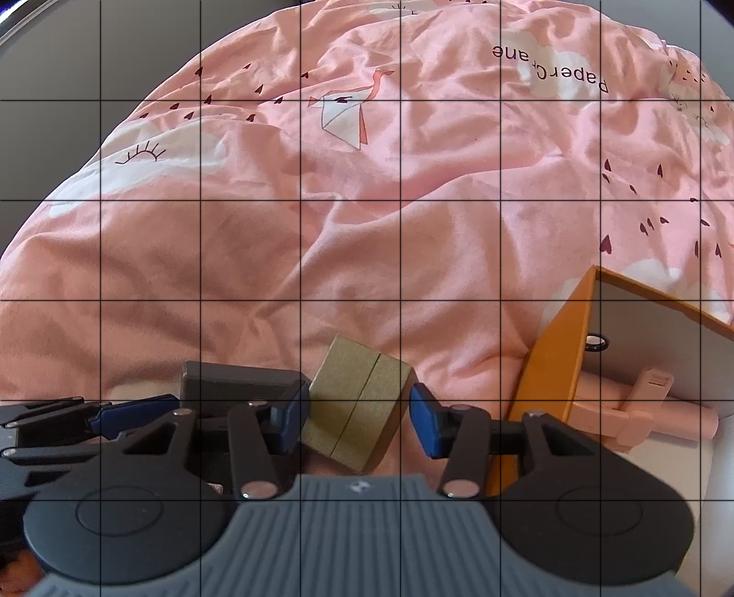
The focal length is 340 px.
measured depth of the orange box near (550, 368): 15.0 cm
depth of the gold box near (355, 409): 12.9 cm
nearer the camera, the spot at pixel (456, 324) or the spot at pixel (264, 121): the spot at pixel (456, 324)
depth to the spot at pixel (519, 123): 27.4 cm
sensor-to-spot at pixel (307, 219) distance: 24.7 cm
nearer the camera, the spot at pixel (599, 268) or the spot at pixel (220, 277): the spot at pixel (599, 268)
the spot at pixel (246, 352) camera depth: 22.9 cm
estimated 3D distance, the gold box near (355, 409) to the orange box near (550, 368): 9.8 cm
